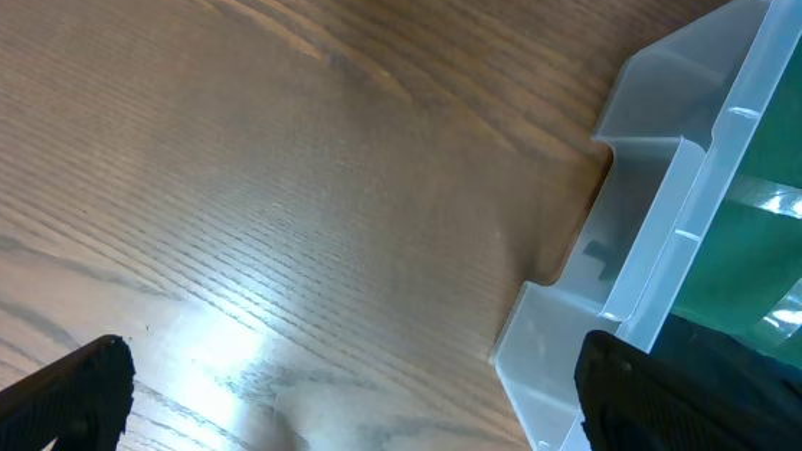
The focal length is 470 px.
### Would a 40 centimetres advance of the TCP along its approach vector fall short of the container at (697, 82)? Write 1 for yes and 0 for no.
0

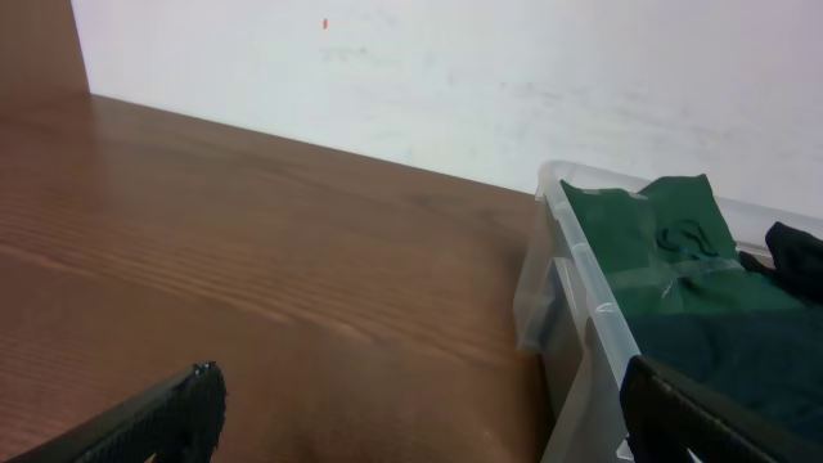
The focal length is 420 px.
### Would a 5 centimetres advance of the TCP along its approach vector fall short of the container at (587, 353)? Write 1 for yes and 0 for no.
1

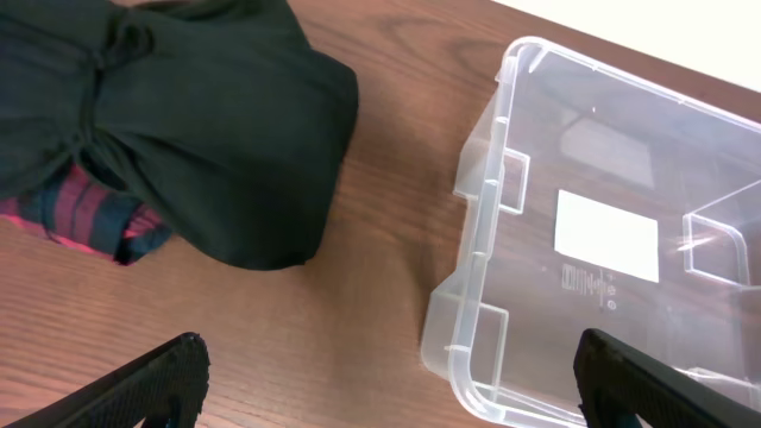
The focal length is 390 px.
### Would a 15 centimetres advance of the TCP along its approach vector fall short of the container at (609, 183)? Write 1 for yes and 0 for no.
1

